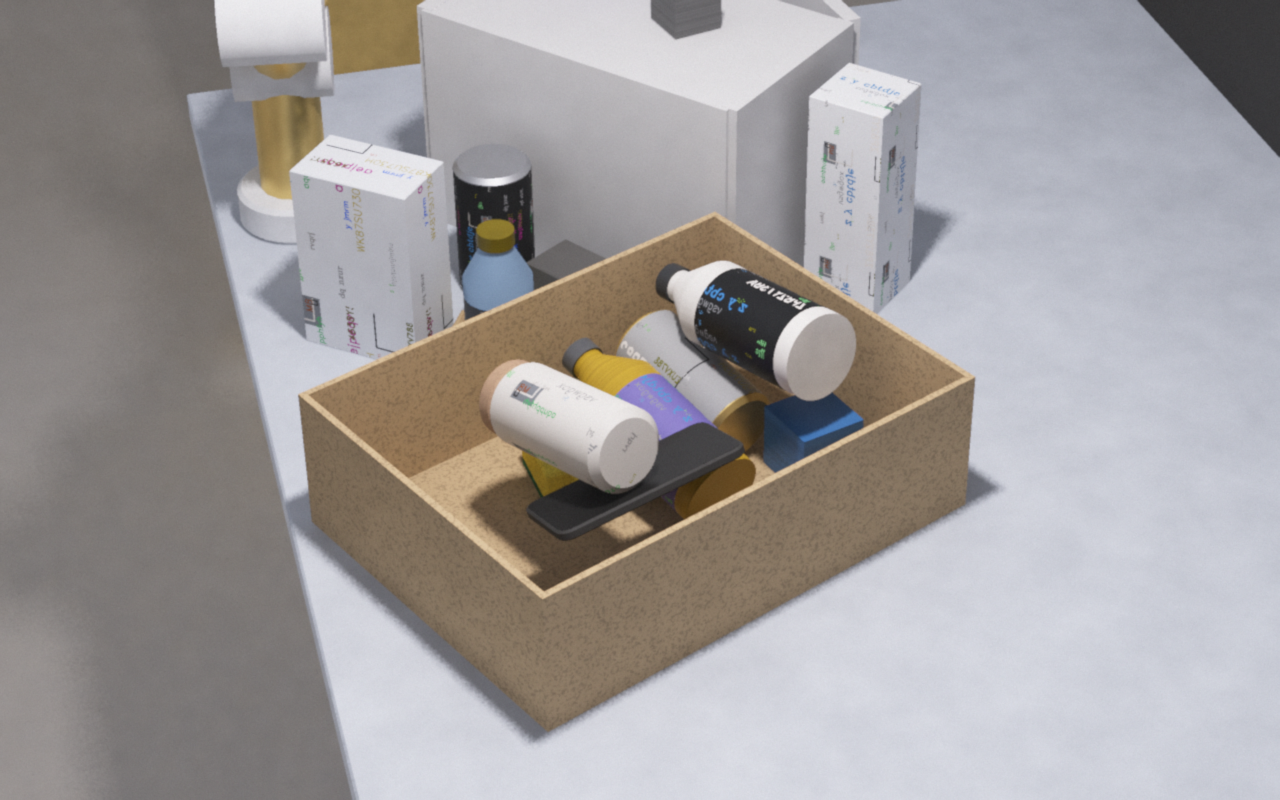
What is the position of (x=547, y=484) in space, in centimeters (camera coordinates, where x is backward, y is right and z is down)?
(-195.6, -7.0, 6.4)

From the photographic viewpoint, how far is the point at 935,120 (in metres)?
2.46

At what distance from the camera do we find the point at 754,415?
199.8 centimetres

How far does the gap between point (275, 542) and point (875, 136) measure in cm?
157.2

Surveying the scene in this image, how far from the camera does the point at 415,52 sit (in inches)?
139.66

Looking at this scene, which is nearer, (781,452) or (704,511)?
(704,511)

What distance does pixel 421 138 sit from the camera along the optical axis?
2437 millimetres

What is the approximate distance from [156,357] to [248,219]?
155.2cm

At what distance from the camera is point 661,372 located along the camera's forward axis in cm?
200.9

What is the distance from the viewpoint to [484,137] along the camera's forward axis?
7.317 ft

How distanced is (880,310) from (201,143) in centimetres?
68.4

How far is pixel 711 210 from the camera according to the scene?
2116 mm

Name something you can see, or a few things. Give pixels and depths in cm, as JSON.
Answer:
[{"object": "phone", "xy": [664, 477], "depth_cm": 183.1}, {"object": "bottle", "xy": [761, 326], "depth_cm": 192.6}]

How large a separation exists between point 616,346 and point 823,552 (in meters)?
0.30

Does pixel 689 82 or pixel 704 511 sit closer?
pixel 704 511

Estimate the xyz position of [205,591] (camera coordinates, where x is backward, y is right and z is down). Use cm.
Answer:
(-336.3, -56.6, 25.0)

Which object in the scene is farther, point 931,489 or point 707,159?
point 707,159

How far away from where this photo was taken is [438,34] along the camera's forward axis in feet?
7.22
